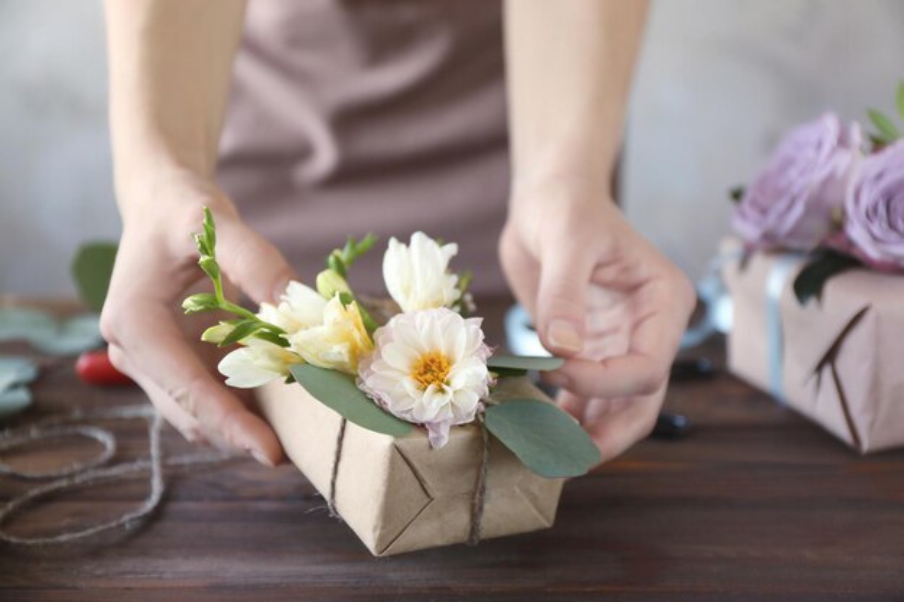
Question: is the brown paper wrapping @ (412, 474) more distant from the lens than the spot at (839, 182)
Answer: No

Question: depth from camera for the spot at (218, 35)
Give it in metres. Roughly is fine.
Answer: 0.89 metres

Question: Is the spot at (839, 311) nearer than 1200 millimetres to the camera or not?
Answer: Yes

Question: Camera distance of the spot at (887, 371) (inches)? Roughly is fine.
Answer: 33 inches

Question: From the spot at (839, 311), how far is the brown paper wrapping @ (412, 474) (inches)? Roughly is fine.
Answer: 12 inches

